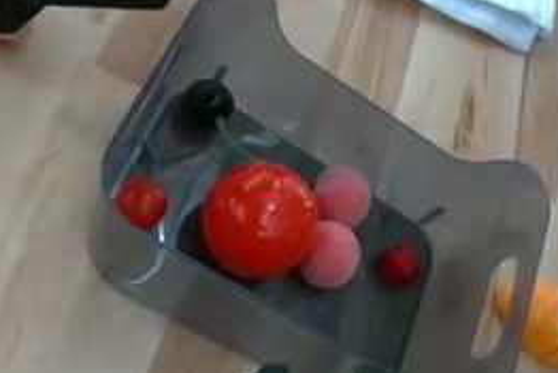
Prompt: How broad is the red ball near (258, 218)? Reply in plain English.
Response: Around 5.4cm across.

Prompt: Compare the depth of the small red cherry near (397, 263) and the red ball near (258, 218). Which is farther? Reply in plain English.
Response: The more distant is the small red cherry.

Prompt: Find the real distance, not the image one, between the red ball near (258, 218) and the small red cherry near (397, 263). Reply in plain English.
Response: That's roughly 9.7cm.

